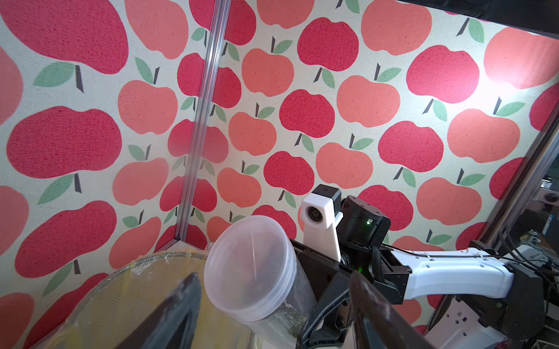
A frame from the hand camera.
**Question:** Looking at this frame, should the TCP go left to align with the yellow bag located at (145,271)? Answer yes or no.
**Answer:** Yes.

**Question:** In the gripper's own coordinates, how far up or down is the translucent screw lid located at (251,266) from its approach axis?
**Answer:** Down 0.022 m.

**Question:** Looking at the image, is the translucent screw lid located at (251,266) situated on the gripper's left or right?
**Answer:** Left.

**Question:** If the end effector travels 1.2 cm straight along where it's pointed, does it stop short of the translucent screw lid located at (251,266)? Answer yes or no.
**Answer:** Yes.

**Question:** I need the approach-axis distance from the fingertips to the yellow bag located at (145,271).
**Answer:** 0.162 m.

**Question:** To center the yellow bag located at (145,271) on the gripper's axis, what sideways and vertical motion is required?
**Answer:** Left 0.222 m, down 0.205 m.

